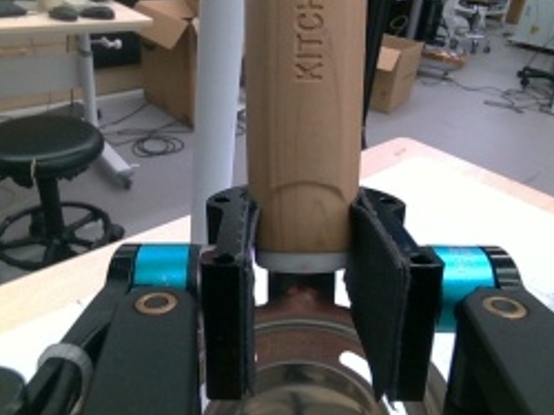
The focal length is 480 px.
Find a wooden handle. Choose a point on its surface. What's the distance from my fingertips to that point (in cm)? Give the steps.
Where the fingertips would meet: at (299, 231), depth: about 11.2 cm
Wooden handle: at (302, 81), depth: about 9.3 cm
Forward = object depth - fingertip depth = 9.3 - 11.2 = -1.9 cm
Right of the fingertips: about -0.1 cm
Down from the fingertips: about -3.0 cm
Distance = sqrt(forward^2 + right^2 + down^2) = sqrt((-1.9)^2 + (-0.1)^2 + (-3.0)^2) = 3.6 cm
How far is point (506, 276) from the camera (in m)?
0.079
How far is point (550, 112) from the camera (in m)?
3.215
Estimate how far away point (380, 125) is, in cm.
268.7
